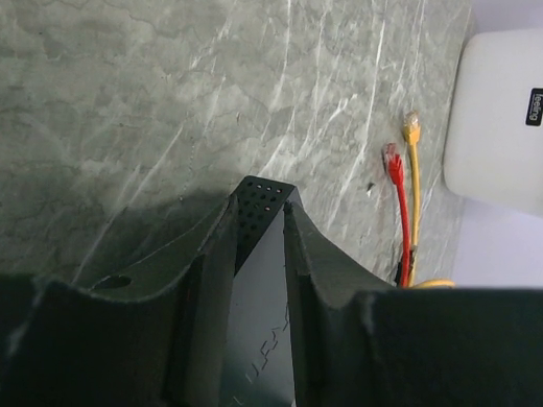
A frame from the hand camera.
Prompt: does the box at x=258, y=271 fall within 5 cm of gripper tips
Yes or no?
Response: yes

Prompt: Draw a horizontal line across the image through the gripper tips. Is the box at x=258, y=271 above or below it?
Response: below

